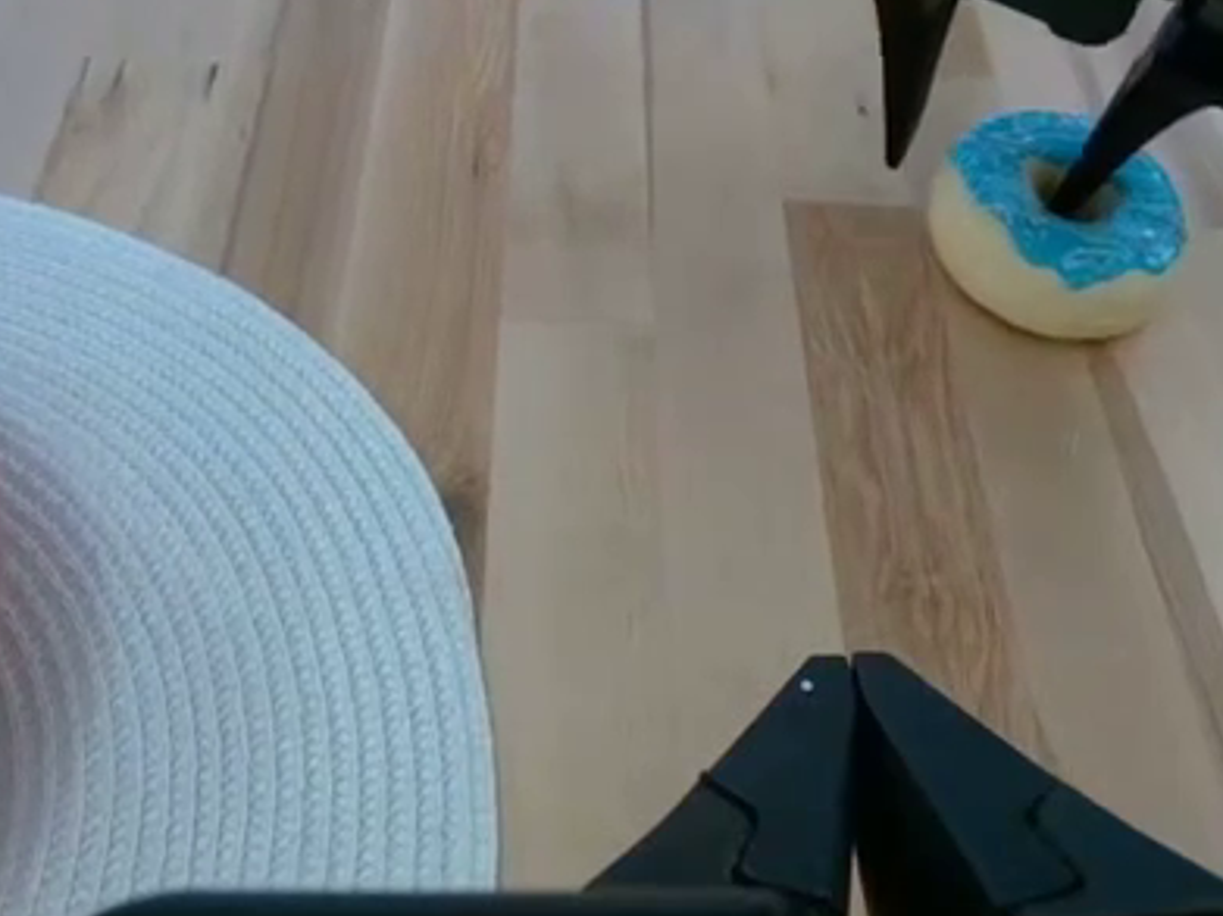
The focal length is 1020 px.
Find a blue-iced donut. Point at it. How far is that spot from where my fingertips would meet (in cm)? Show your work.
Where the fingertips would meet: pixel (858, 707), depth ≈ 11.0 cm
Blue-iced donut: pixel (1065, 273), depth ≈ 30.0 cm
Ahead = object depth - fingertip depth = 30.0 - 11.0 = 19.0 cm
Right of the fingertips ≈ 7.9 cm
Down from the fingertips ≈ -9.5 cm
Total distance = √(ahead² + right² + down²) = √(19.0² + 7.9² + (-9.5)²) = 22.7 cm
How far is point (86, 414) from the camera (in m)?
0.247
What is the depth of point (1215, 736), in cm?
25.4
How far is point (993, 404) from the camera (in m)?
0.298
